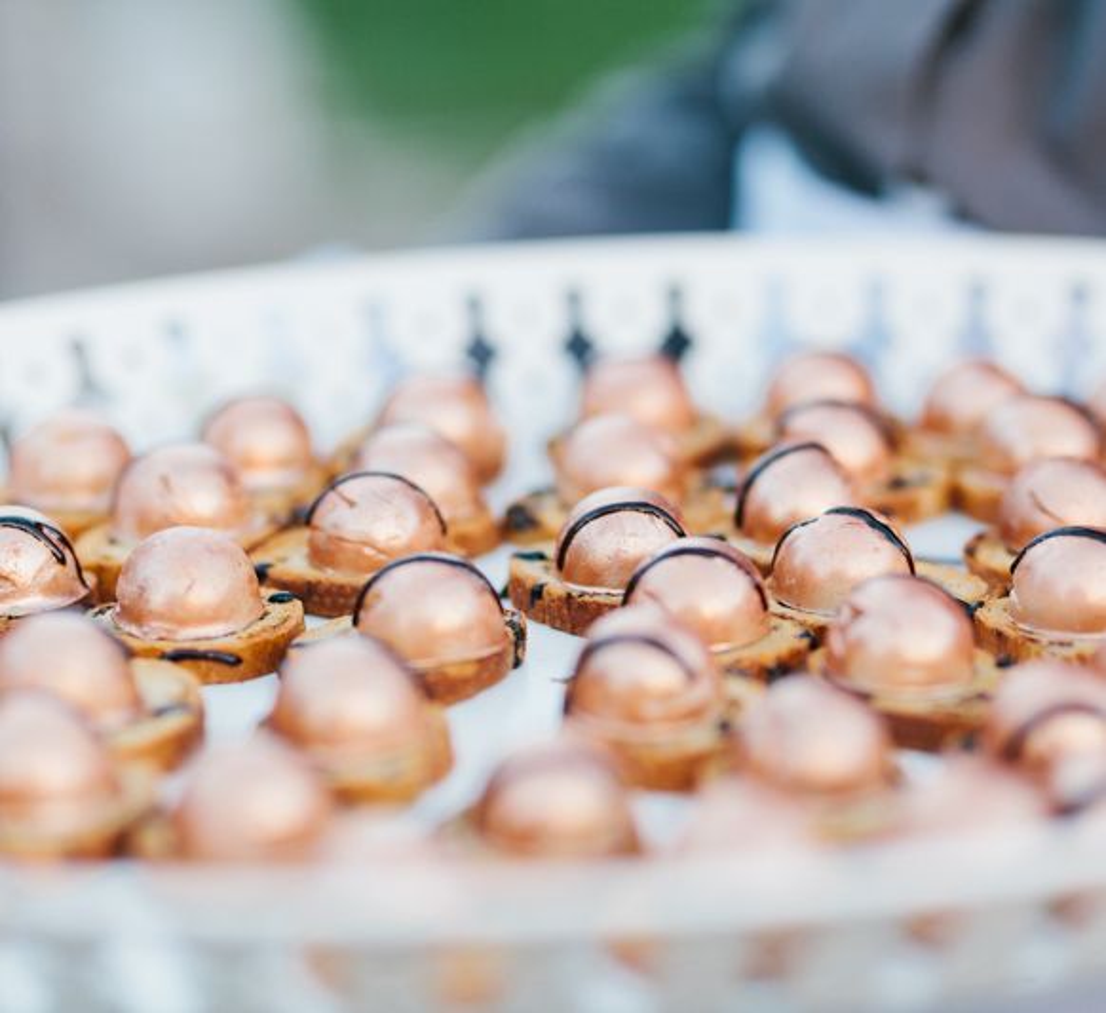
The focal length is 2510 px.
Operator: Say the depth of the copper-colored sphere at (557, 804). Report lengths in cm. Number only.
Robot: 48.2
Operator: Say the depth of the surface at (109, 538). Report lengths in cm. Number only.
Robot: 67.4
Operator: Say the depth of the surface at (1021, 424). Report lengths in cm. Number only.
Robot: 71.1
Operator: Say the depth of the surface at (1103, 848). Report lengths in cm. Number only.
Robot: 42.5
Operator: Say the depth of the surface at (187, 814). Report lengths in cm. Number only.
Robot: 48.5
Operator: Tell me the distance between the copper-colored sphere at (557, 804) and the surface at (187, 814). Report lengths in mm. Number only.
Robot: 72
